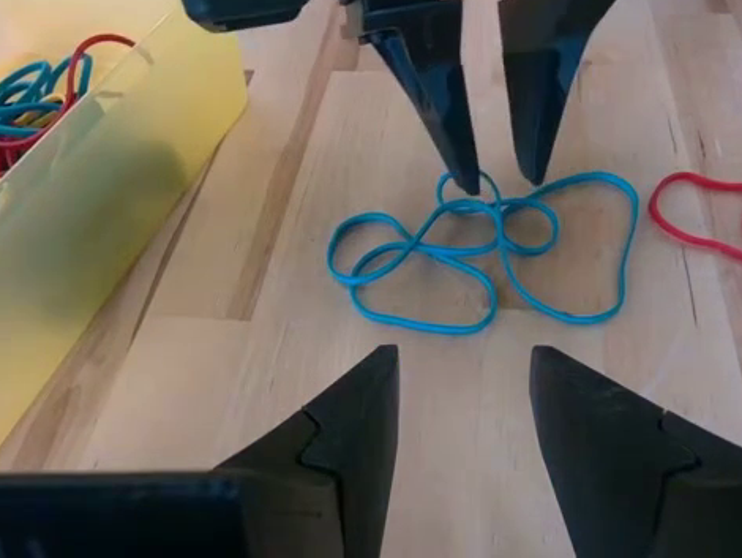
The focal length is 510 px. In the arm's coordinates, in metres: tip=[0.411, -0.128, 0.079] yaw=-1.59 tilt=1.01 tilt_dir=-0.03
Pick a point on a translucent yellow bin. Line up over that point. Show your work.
Translucent yellow bin: pixel (13, 282)
Going straight down, the gripper lands at: (450, 466)
Offset right in the picture ≈ -0.139 m
Offset up in the picture ≈ 0.045 m
Picture right, in the arm's axes = (cos(yaw), sin(yaw)) = (cos(-1.59), sin(-1.59)) = (-0.019, -1.000)
Picture up, in the arm's axes = (-sin(yaw), cos(yaw)) = (1.000, -0.019)
Move = offset right × picture right + offset up × picture up = -0.139 × (-0.019, -1.000) + 0.045 × (1.000, -0.019) = (0.048, 0.138) m
Goal = tip + move = (0.411, -0.128) + (0.048, 0.138) = (0.459, 0.010) m
Length of the move = √(0.048² + 0.138²) = 0.146 m
Lined up to begin with (within 0.02 m)? 0.146 ≥ 0.02, so no
